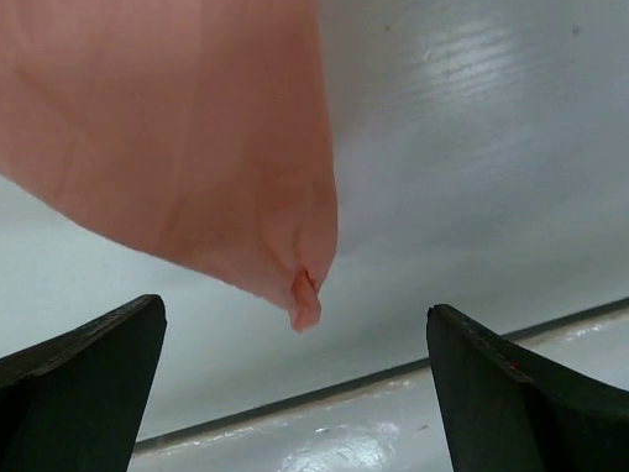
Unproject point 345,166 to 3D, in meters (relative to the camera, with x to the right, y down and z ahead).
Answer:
(0.011, -0.024, 0.168)

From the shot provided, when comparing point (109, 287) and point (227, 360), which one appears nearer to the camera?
point (109, 287)

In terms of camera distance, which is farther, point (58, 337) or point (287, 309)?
point (287, 309)

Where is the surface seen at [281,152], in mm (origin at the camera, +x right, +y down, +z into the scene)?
(-11, -27, 160)

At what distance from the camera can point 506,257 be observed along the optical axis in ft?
0.672

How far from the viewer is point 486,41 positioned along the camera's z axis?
0.488ft

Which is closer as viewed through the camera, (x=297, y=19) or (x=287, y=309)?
(x=297, y=19)

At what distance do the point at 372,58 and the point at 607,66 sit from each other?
0.249ft

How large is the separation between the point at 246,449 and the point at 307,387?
5.8 cm

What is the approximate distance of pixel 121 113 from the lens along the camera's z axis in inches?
5.87

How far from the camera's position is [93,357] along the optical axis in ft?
0.337

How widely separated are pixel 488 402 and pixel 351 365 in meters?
0.146

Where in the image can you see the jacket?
[303,302]

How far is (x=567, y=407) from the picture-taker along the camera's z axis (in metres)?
0.068

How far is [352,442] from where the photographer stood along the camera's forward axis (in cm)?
27.0

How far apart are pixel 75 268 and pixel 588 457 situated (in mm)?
179

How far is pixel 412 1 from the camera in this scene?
141 mm

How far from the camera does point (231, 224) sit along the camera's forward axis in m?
0.173
